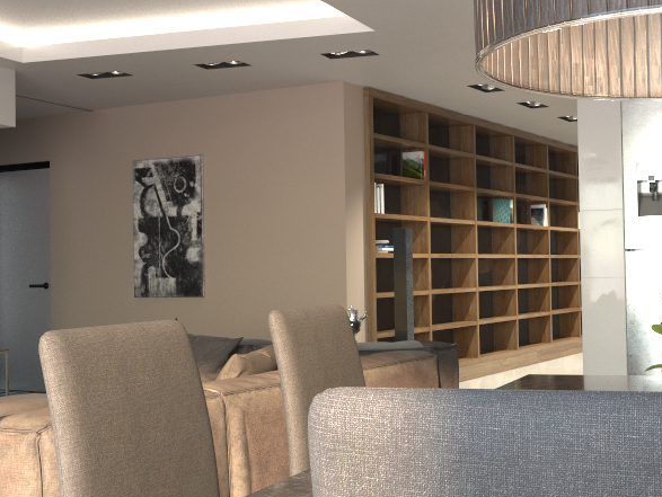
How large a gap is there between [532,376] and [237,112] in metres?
6.03

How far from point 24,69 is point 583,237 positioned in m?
4.16

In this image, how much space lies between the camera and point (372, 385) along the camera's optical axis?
4025mm

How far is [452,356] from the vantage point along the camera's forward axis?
469 cm

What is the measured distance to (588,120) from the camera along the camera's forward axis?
7281 mm

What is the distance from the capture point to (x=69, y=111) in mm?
9254

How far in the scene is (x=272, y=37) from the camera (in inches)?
250

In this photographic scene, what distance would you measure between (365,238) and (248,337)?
1.25 metres

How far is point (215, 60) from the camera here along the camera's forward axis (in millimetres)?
6994

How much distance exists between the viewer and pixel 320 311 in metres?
2.44

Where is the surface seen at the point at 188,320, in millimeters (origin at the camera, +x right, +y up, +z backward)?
(-1150, -596, -8550)

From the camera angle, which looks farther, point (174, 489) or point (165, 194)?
point (165, 194)

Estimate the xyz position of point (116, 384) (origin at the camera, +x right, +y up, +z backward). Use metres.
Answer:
(-0.34, -0.22, -1.71)

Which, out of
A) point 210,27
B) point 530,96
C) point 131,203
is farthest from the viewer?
point 131,203

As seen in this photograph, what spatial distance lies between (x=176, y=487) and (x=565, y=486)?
4.06ft

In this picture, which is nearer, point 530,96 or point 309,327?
point 309,327

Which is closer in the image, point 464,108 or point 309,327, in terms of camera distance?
point 309,327

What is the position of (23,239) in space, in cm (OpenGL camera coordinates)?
(-278, 9, -978)

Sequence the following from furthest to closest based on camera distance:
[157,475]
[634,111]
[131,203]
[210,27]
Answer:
[131,203], [634,111], [210,27], [157,475]

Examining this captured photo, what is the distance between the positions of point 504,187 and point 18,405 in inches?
242

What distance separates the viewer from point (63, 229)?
30.8 feet

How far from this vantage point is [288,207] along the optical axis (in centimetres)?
798

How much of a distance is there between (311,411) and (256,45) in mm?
5972
